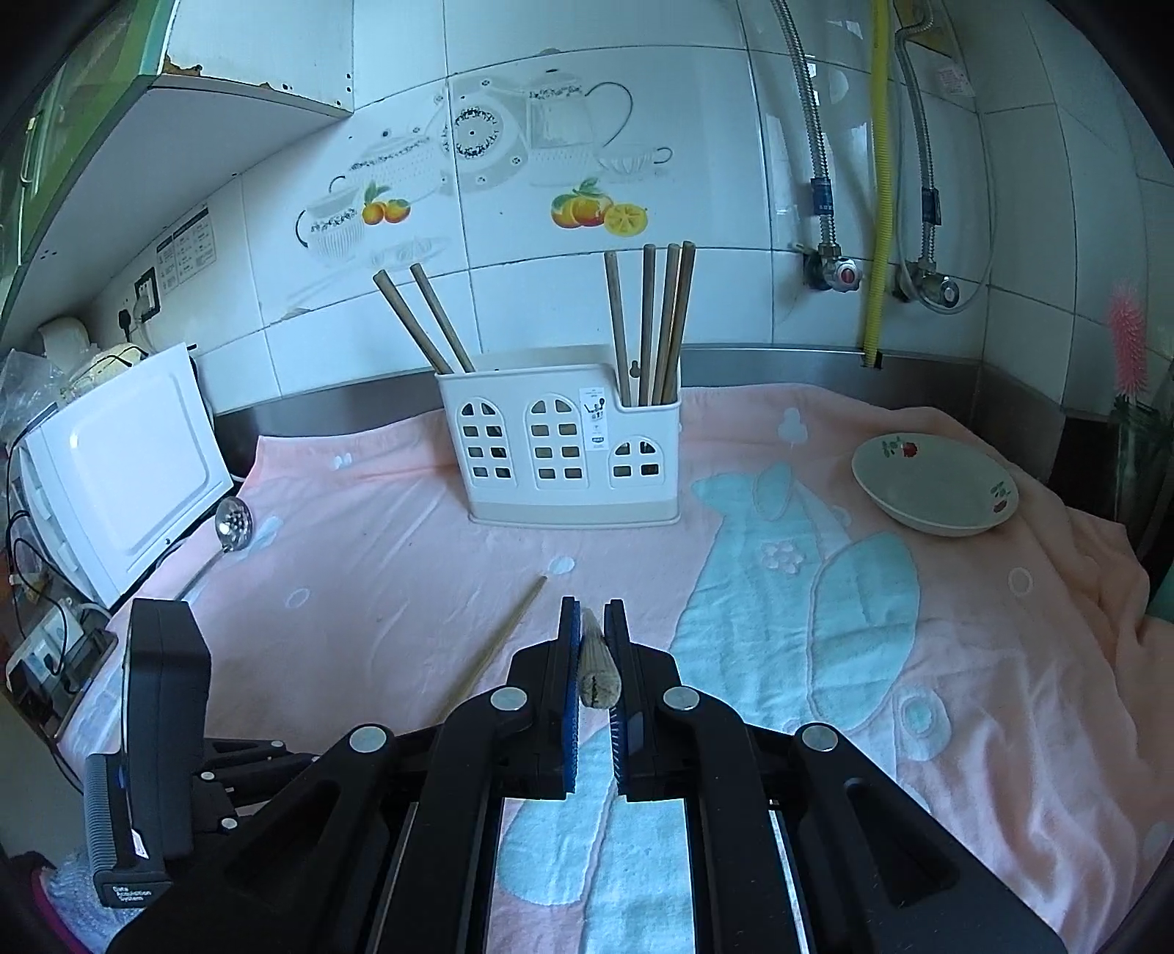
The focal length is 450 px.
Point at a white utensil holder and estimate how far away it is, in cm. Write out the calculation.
Position in the image: (544, 455)
Opposite edges: (452, 439), (678, 435)
Size in the image = √((678 - 452)² + (439 - 435)²) = 226 px
True size ≈ 18.8 cm
Distance from the camera = focal length · true size / size in the image = 450 · 18.8 / 226 = 37.4 cm
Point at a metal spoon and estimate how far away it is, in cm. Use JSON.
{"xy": [234, 518], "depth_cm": 40.8}
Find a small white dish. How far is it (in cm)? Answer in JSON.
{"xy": [935, 485], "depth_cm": 35.9}
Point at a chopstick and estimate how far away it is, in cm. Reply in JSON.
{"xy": [417, 269], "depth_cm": 27.5}
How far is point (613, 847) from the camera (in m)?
0.163
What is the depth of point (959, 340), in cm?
40.4
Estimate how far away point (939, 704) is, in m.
0.186
